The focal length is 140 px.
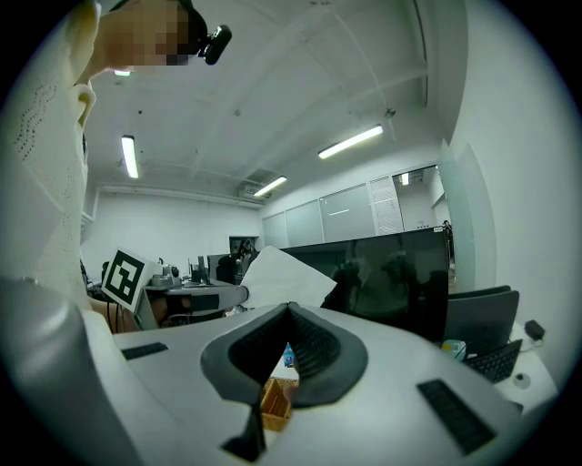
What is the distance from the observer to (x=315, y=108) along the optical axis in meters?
1.913

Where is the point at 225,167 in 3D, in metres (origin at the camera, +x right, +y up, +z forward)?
(-1.731, 1.754, 3.205)

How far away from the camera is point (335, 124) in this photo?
2.248 metres

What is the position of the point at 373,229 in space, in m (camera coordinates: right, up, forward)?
(1.622, 0.090, 2.454)

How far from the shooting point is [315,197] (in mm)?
3294

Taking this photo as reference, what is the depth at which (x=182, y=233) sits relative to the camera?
10.399 ft

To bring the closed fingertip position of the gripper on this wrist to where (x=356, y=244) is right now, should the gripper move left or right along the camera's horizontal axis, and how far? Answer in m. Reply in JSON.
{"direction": "right", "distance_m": 0.198}

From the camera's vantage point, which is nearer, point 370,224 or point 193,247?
point 370,224

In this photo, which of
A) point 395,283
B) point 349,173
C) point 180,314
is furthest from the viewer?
point 349,173

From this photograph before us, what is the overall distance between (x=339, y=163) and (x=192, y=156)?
3.366 m

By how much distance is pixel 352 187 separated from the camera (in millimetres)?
2685

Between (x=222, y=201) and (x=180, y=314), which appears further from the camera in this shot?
(x=222, y=201)

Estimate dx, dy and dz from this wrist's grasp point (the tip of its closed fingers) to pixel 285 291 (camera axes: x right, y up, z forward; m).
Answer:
(0.001, -0.022, 0.065)

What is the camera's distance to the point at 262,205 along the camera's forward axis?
15.153 feet

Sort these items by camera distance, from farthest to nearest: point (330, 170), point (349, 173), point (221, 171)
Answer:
point (221, 171) → point (330, 170) → point (349, 173)

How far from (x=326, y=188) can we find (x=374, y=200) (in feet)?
3.620

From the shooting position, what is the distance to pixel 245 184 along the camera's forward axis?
4103mm

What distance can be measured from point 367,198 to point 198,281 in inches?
140.64

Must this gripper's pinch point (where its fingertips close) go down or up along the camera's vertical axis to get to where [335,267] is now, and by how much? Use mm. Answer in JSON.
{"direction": "down", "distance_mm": 48}

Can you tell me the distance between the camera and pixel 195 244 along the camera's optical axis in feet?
11.115

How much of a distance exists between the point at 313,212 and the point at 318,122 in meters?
1.990

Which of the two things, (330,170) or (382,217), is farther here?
(330,170)

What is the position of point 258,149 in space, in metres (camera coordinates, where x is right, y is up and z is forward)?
(-0.744, 1.971, 2.848)

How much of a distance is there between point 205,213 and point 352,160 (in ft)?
13.525

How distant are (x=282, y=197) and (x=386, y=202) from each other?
277.5cm

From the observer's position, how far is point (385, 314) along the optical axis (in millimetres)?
286

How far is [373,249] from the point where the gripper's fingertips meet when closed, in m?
0.327
